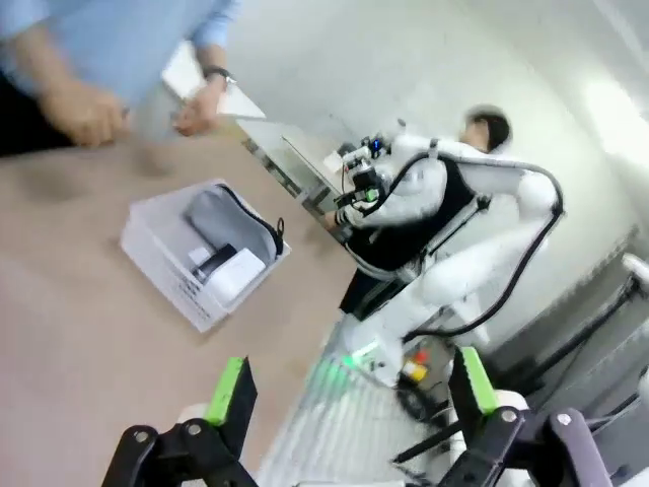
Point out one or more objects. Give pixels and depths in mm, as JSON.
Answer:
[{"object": "pouch", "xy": [221, 215], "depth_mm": 672}]

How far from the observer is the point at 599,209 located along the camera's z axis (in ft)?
9.377

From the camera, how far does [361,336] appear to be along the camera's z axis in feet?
3.283

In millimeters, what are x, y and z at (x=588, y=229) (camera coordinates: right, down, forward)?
(2575, -188, 2952)

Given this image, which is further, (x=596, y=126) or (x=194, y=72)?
(x=596, y=126)

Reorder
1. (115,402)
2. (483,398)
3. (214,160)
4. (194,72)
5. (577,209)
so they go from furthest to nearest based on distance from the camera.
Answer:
(577,209) → (194,72) → (214,160) → (115,402) → (483,398)

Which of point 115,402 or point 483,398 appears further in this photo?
point 115,402

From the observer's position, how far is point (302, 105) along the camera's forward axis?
3297mm

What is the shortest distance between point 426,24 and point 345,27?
73.9cm

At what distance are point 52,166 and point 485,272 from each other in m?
0.937

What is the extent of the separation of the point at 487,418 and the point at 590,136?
355.8 centimetres

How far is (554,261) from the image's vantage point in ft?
10.207

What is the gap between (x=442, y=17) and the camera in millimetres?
2725

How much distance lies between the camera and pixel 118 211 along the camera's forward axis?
0.553m

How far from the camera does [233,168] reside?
3.213 ft

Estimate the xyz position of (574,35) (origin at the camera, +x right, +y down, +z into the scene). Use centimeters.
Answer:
(167.1, -143.6, 175.3)

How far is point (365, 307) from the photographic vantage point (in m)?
2.253

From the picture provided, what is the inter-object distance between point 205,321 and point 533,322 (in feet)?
11.976
